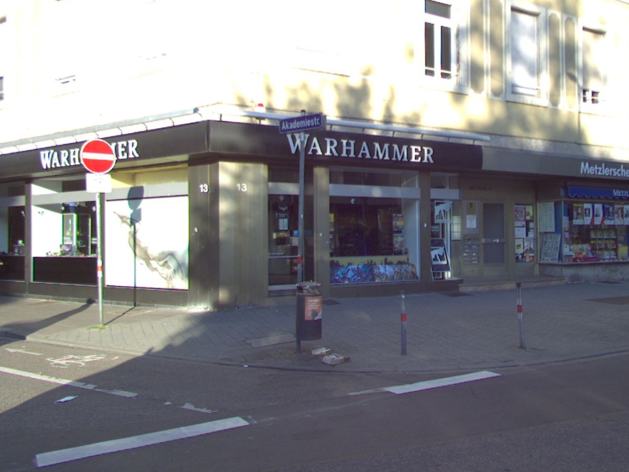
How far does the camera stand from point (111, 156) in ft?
33.4

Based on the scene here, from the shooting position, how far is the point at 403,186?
13325 millimetres

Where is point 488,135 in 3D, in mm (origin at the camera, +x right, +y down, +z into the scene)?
(4530, -2547, 13500)

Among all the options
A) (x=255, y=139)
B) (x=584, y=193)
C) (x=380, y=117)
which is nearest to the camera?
(x=255, y=139)

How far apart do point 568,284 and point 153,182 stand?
37.4 ft

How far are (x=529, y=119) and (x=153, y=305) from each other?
10577 millimetres

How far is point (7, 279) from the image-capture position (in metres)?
15.6

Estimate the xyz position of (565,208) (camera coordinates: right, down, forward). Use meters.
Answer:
(7.25, -0.78, 14.83)

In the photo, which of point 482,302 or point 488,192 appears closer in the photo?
point 482,302

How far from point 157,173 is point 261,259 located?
147 inches

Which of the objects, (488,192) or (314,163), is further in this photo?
(488,192)

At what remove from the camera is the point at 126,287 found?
12.6m

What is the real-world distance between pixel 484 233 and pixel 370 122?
195 inches

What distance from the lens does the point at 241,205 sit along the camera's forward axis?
1106cm

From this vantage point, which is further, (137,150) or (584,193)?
(584,193)

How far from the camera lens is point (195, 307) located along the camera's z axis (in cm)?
1119

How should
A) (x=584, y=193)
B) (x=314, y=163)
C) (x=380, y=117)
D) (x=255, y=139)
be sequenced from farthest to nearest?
1. (x=584, y=193)
2. (x=380, y=117)
3. (x=314, y=163)
4. (x=255, y=139)

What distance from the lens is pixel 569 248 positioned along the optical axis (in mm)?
14988

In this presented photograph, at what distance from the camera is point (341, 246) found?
1422 centimetres

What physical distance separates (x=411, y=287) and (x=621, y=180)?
7.65m

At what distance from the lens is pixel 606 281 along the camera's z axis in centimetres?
1523

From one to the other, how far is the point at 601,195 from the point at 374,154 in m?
7.81

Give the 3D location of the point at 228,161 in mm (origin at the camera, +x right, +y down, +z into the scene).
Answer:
(-1687, -1447, 10946)
